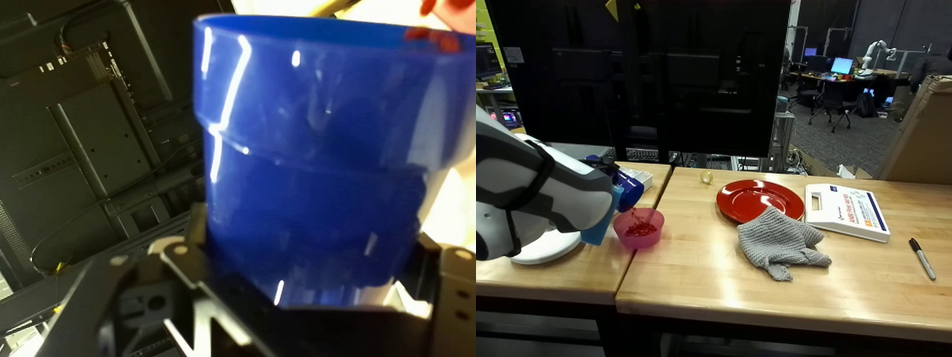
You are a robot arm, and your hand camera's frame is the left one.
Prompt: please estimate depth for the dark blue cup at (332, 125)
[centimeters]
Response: about 8.3 centimeters

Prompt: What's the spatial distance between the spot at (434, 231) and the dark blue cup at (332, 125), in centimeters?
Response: about 15.8 centimeters

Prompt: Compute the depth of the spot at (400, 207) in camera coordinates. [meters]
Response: about 0.101 meters

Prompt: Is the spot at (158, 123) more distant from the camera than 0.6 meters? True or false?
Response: true

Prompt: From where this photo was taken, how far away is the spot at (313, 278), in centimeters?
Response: about 11.5 centimeters

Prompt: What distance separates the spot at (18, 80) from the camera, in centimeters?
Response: about 92.5 centimeters

